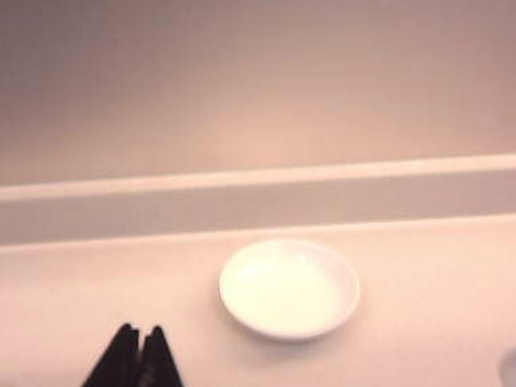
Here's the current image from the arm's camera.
Question: Could a parallel gripper set to 20 cm close around the white dish at (289, 289)?
Answer: Yep.

Question: Estimate how far from the lens the white dish at (289, 289) is. [cm] Digits only.
Answer: 47

